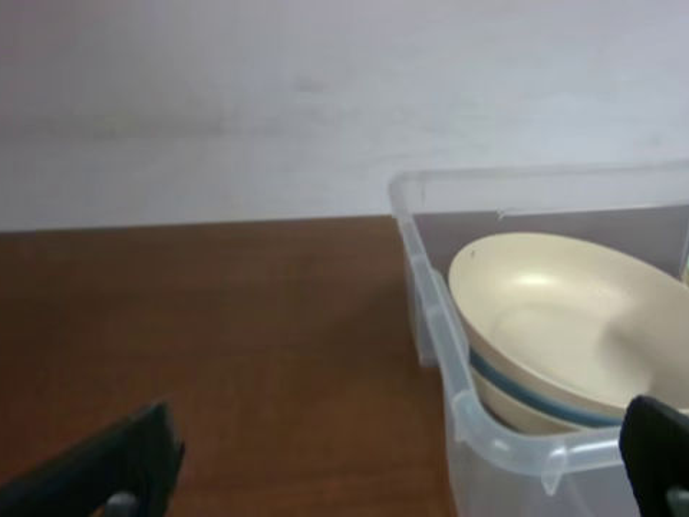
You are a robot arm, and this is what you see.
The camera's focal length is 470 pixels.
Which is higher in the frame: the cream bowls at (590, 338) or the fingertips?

In the frame, the cream bowls at (590, 338) appears higher than the fingertips.

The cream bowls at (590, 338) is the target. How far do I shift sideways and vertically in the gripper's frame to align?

It's 5.9 inches right and 5.9 inches down.

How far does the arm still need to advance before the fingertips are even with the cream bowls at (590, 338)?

The cream bowls at (590, 338): 9.4 inches.

